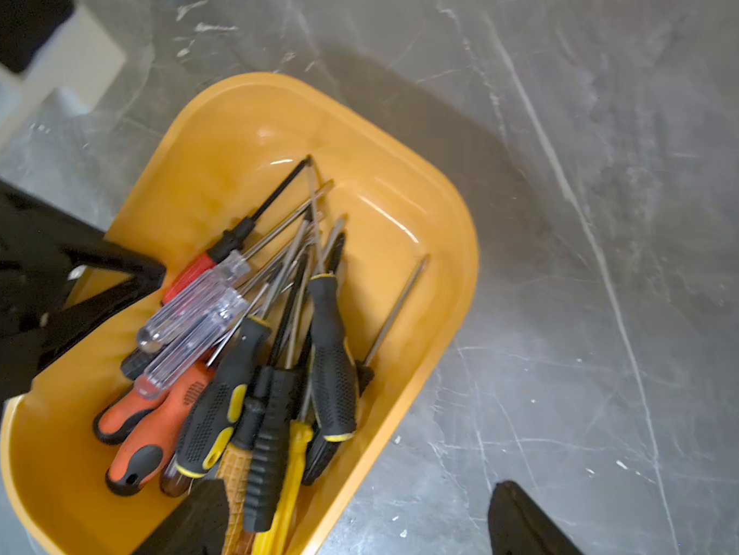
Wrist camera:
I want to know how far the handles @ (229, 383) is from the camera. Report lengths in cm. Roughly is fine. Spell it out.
Twenty centimetres.
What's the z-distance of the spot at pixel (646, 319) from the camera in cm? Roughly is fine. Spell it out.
Twenty-two centimetres.
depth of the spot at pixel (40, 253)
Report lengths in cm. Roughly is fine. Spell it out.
Twelve centimetres.
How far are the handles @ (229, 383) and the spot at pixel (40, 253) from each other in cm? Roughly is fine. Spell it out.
Eleven centimetres.
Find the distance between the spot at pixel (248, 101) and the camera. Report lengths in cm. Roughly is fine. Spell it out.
Nineteen centimetres.
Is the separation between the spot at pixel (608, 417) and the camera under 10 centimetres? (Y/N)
N.
